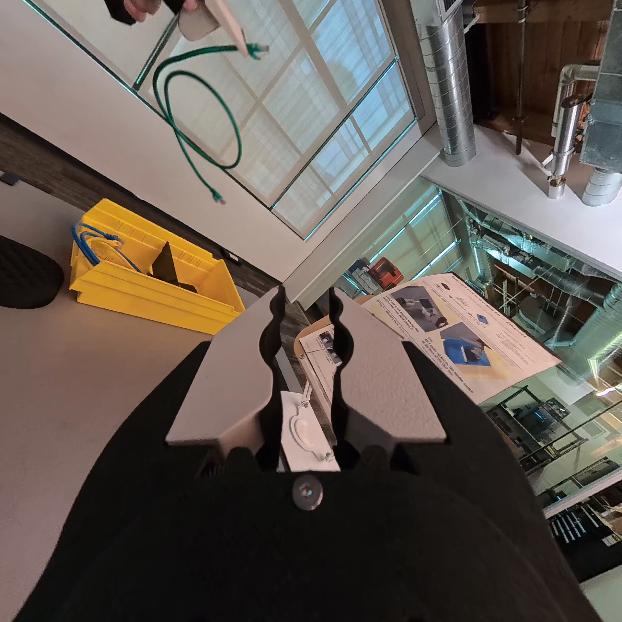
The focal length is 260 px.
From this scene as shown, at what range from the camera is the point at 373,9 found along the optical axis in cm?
237.7

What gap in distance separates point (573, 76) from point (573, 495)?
3.671 meters

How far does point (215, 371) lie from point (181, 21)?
434mm

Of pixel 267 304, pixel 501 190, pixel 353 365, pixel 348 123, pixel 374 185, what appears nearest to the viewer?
pixel 353 365

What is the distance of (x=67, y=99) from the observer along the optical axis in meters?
1.906

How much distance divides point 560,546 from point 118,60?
6.829 m

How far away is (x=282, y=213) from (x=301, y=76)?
4.349ft

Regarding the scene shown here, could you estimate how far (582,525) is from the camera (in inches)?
131.04

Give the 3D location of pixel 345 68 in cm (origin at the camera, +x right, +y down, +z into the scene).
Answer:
(34.2, -240.3, 259.0)

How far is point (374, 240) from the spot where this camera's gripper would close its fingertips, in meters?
3.820

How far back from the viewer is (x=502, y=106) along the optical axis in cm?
299.9

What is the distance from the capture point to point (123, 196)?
7.812 feet

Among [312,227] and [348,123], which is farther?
[312,227]

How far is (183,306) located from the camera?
517 millimetres

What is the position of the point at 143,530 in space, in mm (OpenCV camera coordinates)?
(-29, 38, 45)

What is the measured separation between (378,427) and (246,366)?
44mm

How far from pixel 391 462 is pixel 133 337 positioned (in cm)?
51.2

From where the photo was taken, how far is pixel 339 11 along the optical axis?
2286 mm

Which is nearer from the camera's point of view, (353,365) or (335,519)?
(335,519)

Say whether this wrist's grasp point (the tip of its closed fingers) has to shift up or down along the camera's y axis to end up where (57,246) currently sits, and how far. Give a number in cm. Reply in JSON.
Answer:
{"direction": "up", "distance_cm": 10.5}

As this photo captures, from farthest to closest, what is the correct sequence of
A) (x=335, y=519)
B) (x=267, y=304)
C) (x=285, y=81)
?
(x=285, y=81) → (x=267, y=304) → (x=335, y=519)

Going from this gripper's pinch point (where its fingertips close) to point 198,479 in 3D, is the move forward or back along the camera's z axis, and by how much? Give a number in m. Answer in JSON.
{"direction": "back", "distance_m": 0.099}

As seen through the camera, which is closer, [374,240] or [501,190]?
[501,190]

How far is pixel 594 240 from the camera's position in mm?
2140

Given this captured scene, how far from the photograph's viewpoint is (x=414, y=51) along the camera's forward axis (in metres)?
2.672

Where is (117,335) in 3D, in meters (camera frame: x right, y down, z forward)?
(-0.323, 0.040, 0.436)

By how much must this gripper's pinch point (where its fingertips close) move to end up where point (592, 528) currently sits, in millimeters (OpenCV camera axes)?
(3476, 2694, 3069)
